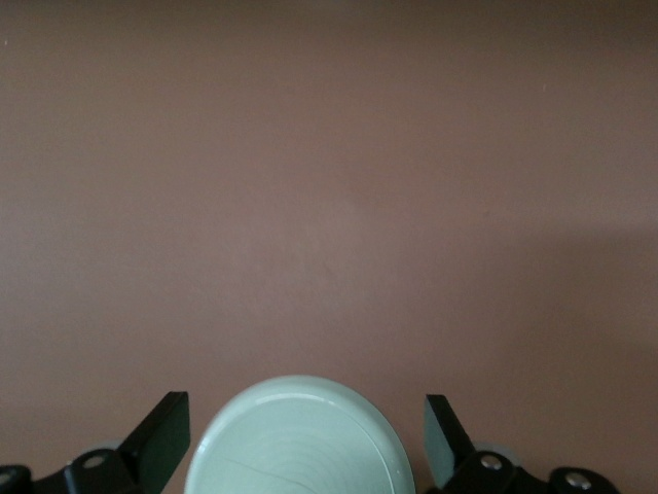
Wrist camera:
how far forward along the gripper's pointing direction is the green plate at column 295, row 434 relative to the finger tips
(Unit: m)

0.118 m more.

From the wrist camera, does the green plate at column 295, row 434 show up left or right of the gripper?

left

